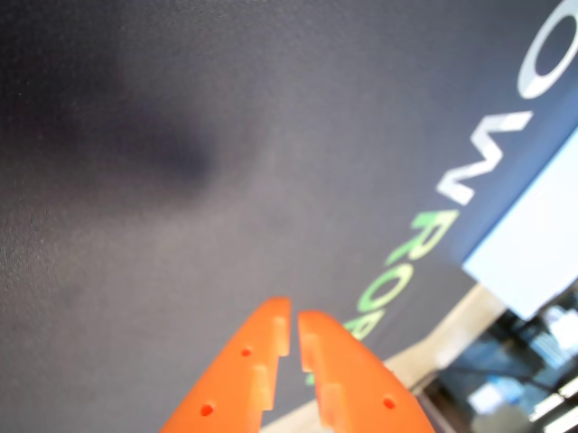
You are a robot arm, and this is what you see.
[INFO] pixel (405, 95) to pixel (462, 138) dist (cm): 11.4
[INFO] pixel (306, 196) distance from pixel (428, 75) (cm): 12.7
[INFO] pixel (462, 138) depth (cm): 22.8
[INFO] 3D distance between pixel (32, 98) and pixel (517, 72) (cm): 36.2
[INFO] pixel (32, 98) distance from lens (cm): 8.3
